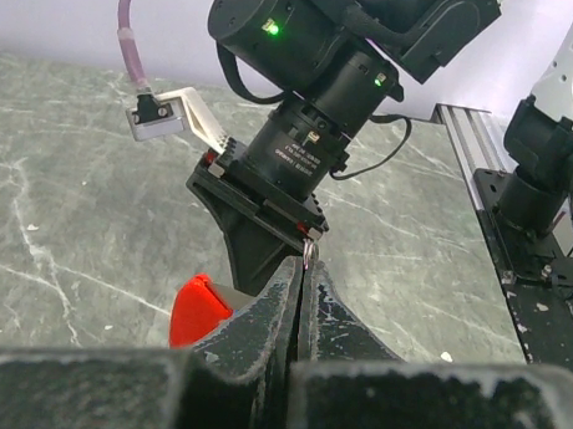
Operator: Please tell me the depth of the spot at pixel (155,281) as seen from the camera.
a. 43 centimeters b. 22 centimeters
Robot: a
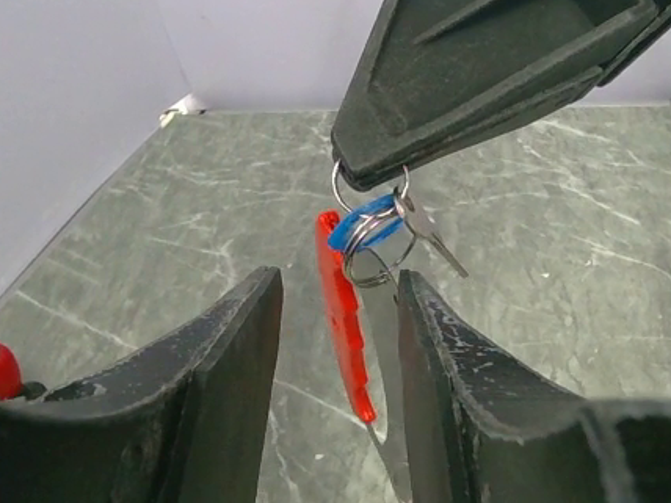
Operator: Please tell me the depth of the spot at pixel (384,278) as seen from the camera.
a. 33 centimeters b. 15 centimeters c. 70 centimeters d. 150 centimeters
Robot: b
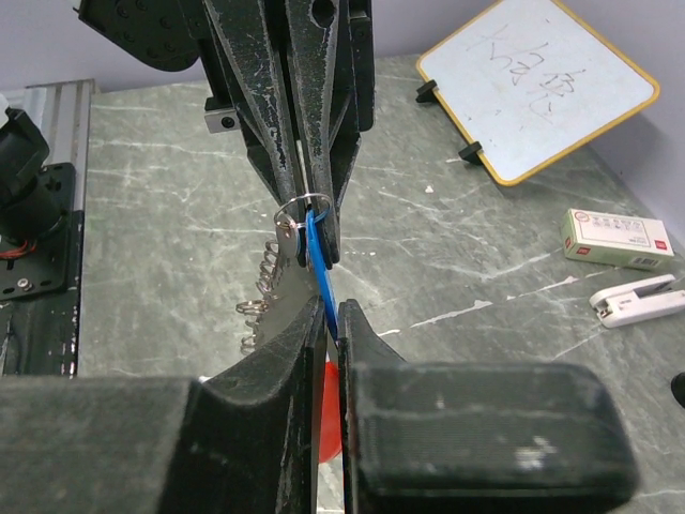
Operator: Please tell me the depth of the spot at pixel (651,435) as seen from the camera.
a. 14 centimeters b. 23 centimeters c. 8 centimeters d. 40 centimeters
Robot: d
